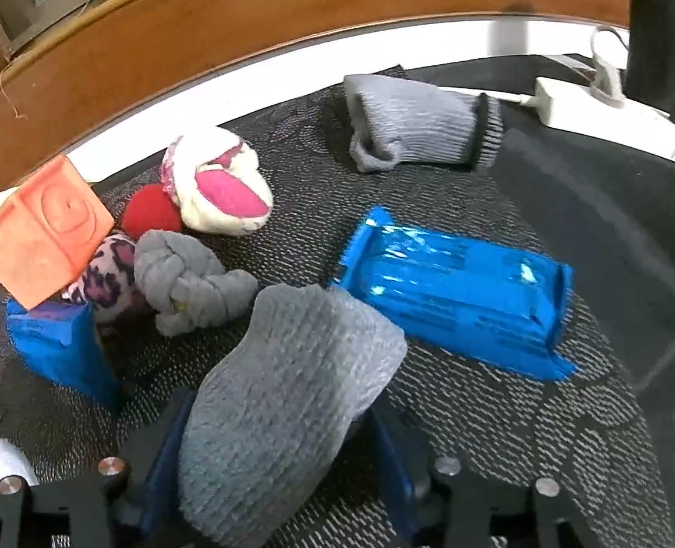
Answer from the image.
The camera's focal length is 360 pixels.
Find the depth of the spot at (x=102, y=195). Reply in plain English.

It's about 284 millimeters away.

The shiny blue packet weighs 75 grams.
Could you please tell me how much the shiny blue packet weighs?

75 grams

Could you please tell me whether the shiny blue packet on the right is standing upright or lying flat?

The shiny blue packet is lying flat.

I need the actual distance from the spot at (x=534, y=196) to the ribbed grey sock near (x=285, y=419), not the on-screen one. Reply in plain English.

About 188 millimeters apart.

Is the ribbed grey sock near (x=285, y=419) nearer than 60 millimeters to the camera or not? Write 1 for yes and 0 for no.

0

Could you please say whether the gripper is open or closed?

Open, with its jaws apart

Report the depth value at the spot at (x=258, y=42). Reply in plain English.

Somewhere near 279 millimeters.

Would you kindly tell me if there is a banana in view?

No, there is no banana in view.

